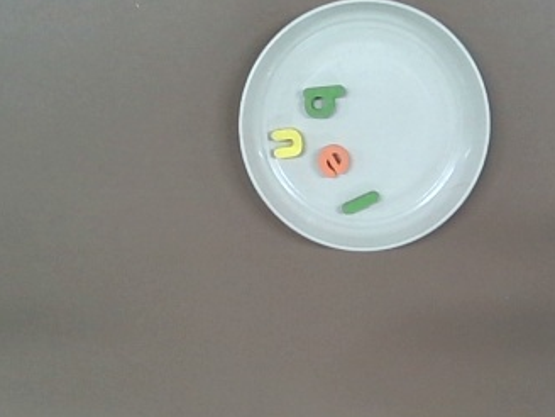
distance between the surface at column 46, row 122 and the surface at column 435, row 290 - 36 cm
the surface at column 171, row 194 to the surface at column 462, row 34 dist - 27 cm
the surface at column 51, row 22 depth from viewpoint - 54 cm
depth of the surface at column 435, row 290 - 56 cm
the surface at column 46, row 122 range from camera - 56 cm
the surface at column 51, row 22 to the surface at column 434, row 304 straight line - 39 cm
